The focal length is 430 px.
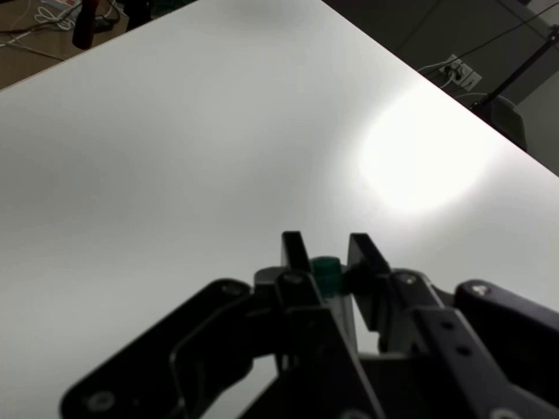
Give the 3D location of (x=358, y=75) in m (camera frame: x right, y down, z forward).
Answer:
(0.131, -0.226, 0.730)

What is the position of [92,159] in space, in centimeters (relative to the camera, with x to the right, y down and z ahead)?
(-14.7, -4.0, 32.8)

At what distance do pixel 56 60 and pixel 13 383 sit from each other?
4.993 feet

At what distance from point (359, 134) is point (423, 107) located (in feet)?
0.87

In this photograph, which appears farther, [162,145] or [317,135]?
[317,135]

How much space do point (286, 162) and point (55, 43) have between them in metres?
1.43

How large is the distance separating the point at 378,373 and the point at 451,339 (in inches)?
0.71

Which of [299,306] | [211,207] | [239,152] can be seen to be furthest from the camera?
[239,152]

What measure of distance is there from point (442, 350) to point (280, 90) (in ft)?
1.64

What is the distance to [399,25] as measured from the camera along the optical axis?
2967 millimetres

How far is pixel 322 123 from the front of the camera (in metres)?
0.56

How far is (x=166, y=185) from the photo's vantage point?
35.3 cm

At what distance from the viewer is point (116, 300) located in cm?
27.1

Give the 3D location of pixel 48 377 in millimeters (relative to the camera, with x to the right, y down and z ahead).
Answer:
(-126, 92, 224)

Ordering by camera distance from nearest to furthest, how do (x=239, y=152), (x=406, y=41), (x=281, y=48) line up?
(x=239, y=152)
(x=281, y=48)
(x=406, y=41)

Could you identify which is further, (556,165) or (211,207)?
(556,165)

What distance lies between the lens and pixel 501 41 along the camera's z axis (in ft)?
9.16

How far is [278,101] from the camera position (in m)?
0.54

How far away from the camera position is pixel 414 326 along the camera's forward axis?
0.333 ft

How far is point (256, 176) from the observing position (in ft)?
1.39

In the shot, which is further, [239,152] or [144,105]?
[239,152]

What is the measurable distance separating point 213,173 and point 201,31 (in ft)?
0.81

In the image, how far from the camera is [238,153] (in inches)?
16.94
